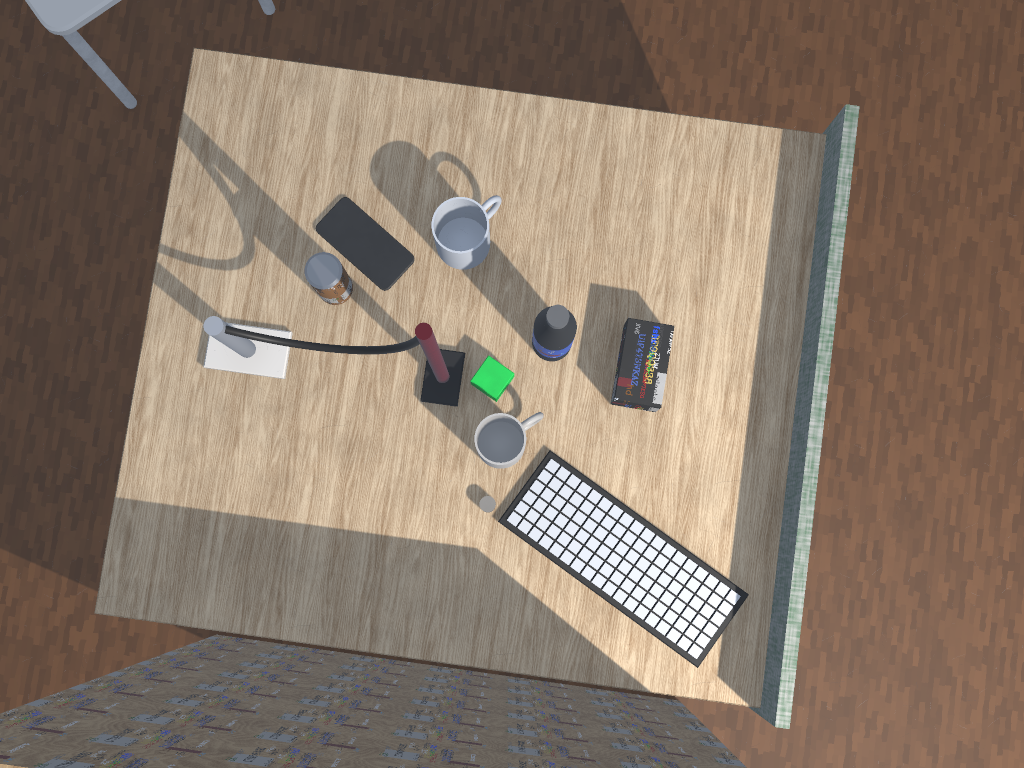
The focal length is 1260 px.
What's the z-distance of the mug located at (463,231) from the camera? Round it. The mug located at (463,231) sits about 191 cm away.
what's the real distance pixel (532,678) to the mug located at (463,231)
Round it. About 119 cm apart.
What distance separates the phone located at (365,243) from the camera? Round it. Looks like 190 cm.
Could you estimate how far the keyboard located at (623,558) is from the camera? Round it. Close to 184 cm.
